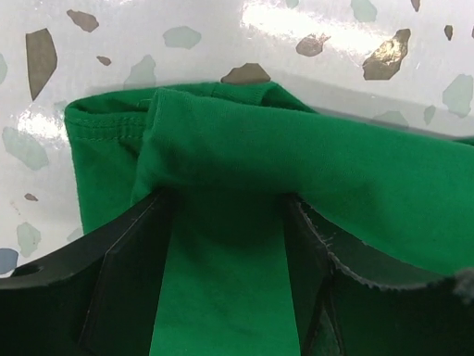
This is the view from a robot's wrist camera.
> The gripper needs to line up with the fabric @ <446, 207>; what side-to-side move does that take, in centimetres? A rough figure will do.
right: 10 centimetres
